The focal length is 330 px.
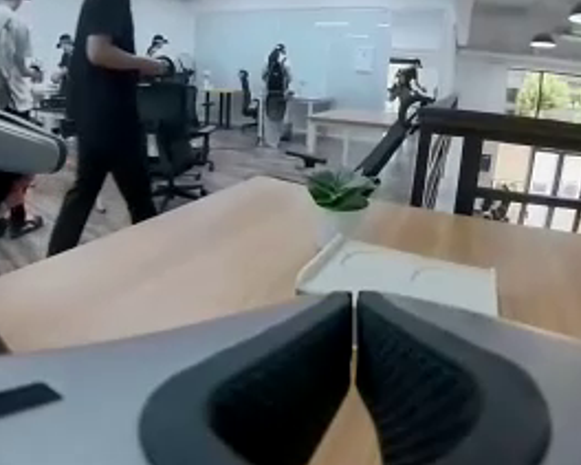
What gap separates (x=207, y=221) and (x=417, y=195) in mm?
646

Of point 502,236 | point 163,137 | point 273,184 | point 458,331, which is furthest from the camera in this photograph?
point 163,137

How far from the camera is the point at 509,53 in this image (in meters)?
4.582

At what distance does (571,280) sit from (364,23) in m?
5.128

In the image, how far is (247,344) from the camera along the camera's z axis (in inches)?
3.22

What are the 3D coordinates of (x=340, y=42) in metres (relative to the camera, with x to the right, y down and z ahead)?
(0.723, -2.956, 4.611)

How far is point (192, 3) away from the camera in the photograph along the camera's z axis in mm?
5549

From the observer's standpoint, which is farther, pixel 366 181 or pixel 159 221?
pixel 159 221

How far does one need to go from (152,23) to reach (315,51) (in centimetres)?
310.9

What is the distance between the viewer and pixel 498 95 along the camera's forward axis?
4.939 m

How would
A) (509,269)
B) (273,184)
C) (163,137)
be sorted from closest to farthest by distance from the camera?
(509,269), (273,184), (163,137)

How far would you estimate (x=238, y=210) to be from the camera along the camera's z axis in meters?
0.837

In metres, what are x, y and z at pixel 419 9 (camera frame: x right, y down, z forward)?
(1.918, -3.317, 3.999)

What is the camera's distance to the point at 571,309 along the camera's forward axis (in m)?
0.448

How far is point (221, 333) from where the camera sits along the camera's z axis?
86 mm

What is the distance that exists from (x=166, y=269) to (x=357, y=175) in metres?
0.391

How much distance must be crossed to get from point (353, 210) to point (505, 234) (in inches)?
16.13

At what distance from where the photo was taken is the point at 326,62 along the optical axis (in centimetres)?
478.8

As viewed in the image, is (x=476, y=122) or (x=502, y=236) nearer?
(x=502, y=236)

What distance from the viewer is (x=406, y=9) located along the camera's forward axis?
4082 millimetres

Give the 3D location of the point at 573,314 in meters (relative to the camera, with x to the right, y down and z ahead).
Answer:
(0.439, 0.164, 0.438)

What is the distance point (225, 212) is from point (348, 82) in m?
4.652
